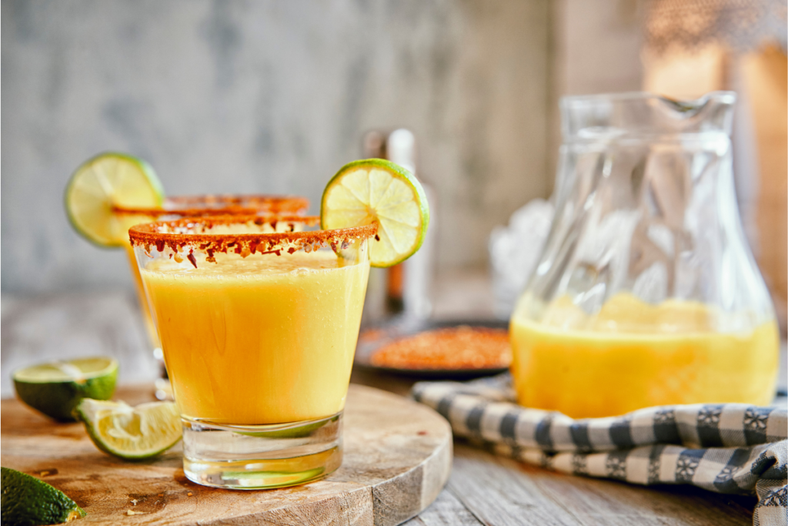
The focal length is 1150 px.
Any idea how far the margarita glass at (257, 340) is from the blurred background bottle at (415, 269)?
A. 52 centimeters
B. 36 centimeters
A

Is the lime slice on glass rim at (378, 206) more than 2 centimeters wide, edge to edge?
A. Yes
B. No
A

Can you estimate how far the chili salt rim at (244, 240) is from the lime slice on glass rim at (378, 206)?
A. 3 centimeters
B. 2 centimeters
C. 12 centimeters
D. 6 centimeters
D

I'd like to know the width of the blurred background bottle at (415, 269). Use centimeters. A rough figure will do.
5 centimeters

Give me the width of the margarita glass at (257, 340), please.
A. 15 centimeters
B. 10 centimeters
B

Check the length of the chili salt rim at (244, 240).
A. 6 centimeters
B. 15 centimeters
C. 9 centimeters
C

